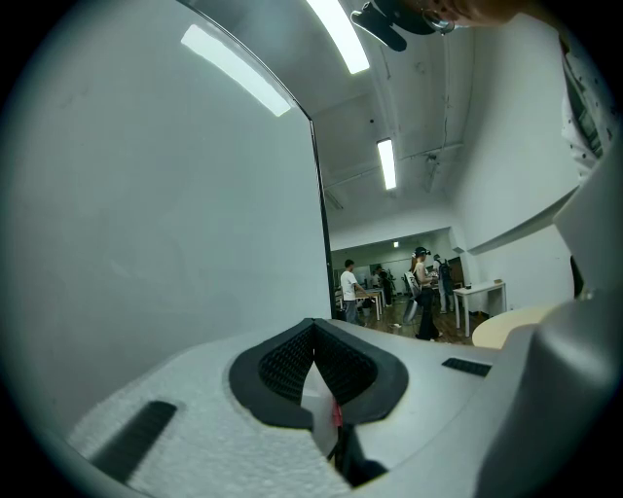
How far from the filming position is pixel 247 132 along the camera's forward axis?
16.5cm

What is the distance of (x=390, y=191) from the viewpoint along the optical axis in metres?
3.382

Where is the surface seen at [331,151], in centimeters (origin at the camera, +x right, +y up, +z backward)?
(37.7, 172.6, -240.4)

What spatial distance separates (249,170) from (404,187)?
4071 mm

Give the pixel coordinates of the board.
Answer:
(156, 213)

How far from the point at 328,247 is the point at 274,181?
16.4 centimetres

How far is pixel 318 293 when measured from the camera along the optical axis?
23.9 cm

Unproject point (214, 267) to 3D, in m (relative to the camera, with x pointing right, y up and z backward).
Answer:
(-0.081, -0.019, -0.111)

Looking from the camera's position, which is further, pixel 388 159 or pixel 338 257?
pixel 338 257

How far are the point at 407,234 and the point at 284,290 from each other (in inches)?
150.24

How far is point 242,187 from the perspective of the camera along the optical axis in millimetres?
150

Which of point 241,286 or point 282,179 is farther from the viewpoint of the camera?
point 282,179

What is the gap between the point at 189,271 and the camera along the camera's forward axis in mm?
92

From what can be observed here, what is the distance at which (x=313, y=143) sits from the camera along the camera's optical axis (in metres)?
0.375

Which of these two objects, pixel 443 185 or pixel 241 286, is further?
pixel 443 185

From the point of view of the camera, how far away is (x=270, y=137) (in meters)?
0.206

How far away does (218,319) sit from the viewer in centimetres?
10.3

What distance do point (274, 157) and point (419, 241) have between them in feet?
19.332
